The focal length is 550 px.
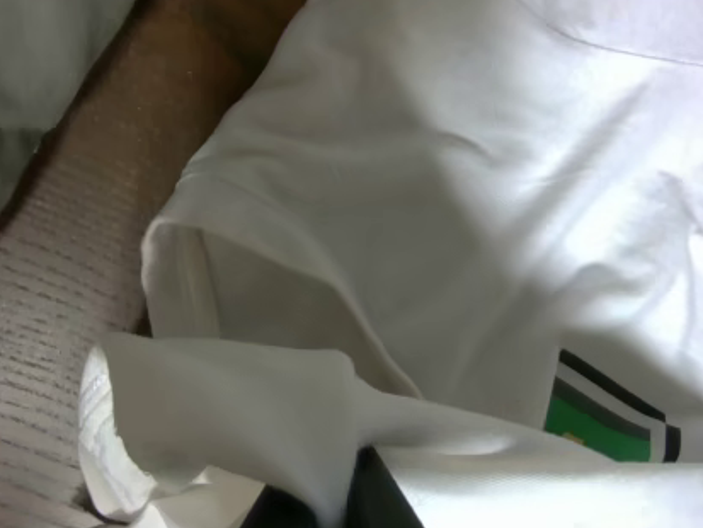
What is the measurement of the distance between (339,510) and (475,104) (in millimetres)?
152

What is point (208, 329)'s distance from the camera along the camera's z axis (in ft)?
0.586

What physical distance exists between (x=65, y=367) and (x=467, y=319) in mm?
142

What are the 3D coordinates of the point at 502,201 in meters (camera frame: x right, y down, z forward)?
(0.054, -0.022, 0.201)

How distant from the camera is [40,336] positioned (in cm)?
17.8

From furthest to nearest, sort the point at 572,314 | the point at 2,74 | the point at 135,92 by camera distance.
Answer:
the point at 572,314
the point at 135,92
the point at 2,74

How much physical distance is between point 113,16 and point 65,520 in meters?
0.168

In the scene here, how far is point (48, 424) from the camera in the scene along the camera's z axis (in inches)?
7.21

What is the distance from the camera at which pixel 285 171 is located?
0.179 metres

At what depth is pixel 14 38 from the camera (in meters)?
0.123

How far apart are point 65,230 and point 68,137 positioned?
0.030 meters

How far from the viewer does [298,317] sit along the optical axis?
0.614 feet

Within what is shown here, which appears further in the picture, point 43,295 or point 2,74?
point 43,295

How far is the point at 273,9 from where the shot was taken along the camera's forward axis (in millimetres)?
180

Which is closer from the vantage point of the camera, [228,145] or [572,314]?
[228,145]

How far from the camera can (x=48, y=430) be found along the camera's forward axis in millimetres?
183

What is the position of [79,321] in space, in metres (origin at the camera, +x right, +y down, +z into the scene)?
(-0.091, 0.019, 0.180)

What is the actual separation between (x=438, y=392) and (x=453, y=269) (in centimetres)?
4.6

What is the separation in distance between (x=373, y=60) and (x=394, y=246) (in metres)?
0.062

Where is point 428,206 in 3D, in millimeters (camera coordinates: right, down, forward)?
(27, -20, 196)

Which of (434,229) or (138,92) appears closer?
(138,92)

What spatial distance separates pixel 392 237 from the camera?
7.67 inches

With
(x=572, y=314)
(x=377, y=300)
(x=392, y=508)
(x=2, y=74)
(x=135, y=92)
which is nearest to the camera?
(x=392, y=508)
